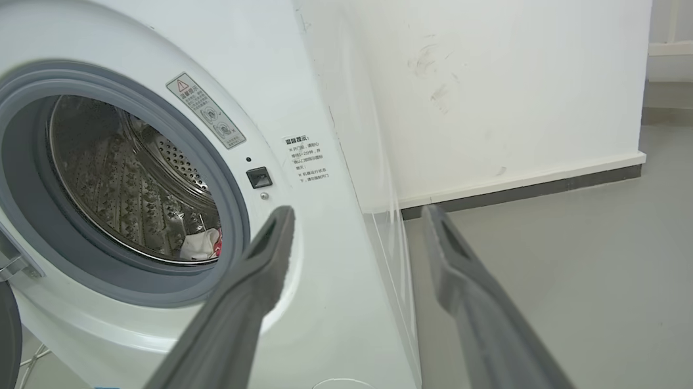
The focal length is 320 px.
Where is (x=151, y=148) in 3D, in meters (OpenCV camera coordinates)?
(-0.480, -0.113, 0.798)

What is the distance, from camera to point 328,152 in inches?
12.13

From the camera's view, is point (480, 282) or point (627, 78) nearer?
point (480, 282)

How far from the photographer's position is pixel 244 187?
0.362 metres

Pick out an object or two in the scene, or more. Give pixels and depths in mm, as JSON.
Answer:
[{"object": "wall", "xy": [493, 62], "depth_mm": 804}]

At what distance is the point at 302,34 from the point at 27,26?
27.1 centimetres

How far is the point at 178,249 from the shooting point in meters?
0.640

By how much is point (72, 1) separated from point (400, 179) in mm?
838

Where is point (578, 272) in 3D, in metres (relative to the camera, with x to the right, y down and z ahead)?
(0.513, 0.173, 0.692)

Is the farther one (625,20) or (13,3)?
(625,20)

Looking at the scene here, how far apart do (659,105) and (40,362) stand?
7.356ft

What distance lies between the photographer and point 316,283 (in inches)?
15.52

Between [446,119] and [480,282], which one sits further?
[446,119]

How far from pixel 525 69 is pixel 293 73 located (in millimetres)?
753

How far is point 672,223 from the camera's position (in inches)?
28.35

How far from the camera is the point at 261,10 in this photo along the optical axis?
25.5 cm

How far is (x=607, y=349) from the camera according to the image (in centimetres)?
53.9

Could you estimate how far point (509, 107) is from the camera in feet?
2.782
